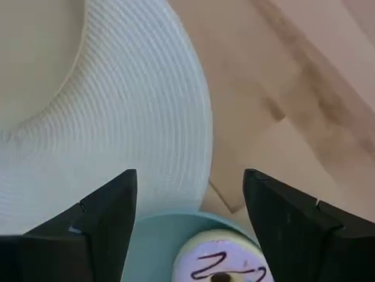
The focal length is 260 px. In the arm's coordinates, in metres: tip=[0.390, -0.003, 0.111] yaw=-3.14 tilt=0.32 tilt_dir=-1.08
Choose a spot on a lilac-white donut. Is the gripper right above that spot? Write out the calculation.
Lilac-white donut: pixel (220, 265)
Spot straight below the gripper: (204, 151)
Gap right in the picture ≈ 0.015 m
Gap up in the picture ≈ -0.087 m
Picture right, in the arm's axes = (cos(yaw), sin(yaw)) = (cos(-3.14), sin(-3.14)) = (-1.000, -0.002)
Picture up, in the arm's axes = (-sin(yaw), cos(yaw)) = (0.002, -1.000)
Move = gap right × picture right + gap up × picture up = 0.015 × (-1.000, -0.002) + (-0.087) × (0.002, -1.000) = (-0.015, 0.087) m
Goal = tip + move = (0.390, -0.003) + (-0.015, 0.087) = (0.375, 0.084) m
Length of the move = √((-0.015)² + 0.087²) = 0.088 m
Lined up (within 0.02 m)? 0.088 ≥ 0.02, so no
